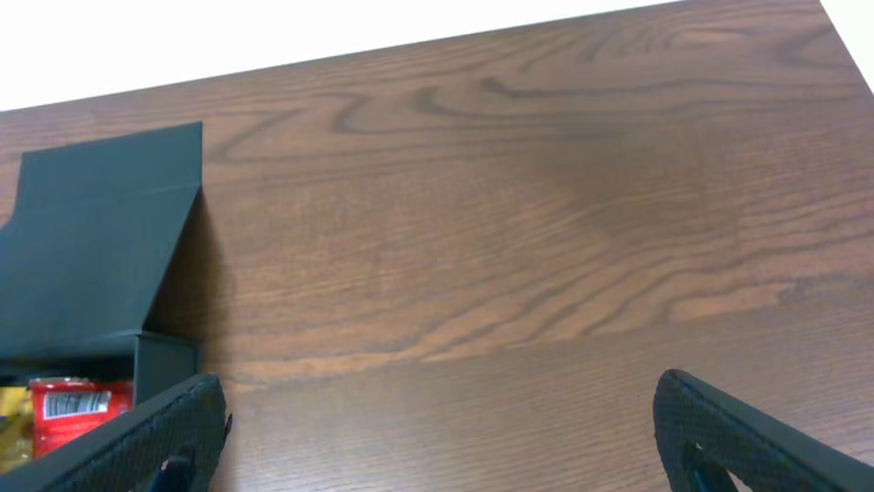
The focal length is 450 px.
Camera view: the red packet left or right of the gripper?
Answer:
Left
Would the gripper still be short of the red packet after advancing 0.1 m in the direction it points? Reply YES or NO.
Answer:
YES
